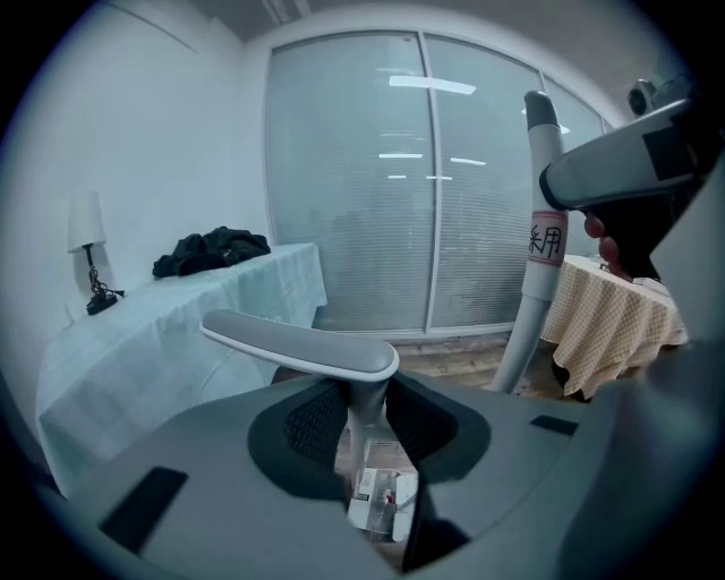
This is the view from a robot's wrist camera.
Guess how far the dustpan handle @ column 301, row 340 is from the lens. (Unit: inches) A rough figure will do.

Approx. 3 inches

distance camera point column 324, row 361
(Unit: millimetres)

Approx. 77 millimetres

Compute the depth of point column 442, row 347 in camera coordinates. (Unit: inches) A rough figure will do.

Approx. 46 inches

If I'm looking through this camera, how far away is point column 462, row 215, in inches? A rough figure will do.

Approx. 38 inches

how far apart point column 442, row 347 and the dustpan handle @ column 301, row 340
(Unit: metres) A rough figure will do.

Approx. 1.31 metres

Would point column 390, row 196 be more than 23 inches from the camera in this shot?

Yes

